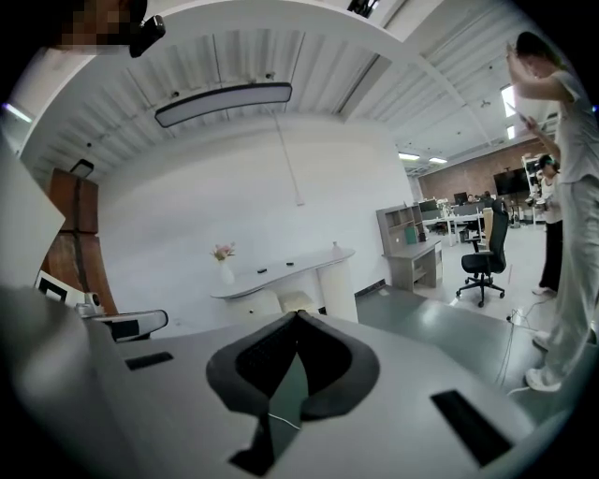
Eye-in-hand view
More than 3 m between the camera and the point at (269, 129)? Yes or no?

no

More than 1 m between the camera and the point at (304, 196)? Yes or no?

yes

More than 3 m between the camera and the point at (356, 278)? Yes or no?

no

